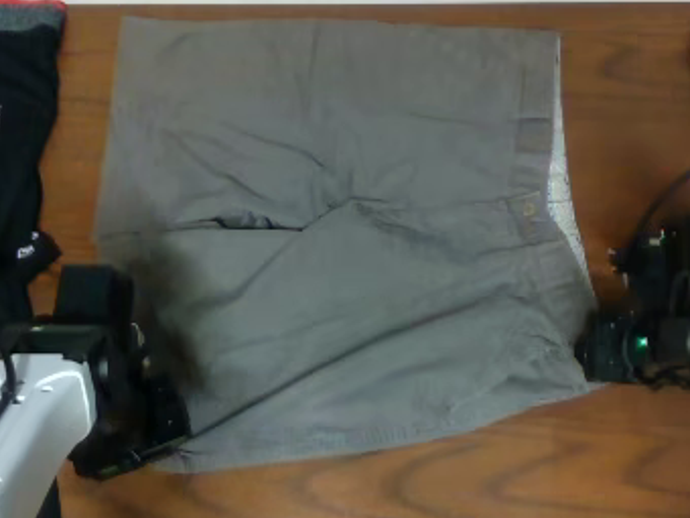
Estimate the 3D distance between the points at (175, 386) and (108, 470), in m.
0.090
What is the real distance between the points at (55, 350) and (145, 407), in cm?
16.1
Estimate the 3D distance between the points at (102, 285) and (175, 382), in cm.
13.0
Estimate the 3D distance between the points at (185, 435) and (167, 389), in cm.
4.6
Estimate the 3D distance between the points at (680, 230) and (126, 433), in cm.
46.4
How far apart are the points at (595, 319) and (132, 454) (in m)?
0.414
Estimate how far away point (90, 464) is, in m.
0.788
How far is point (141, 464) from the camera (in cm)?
79.9
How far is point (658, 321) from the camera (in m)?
0.758
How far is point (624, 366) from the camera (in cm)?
80.4
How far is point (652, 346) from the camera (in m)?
0.755
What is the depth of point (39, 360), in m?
0.601
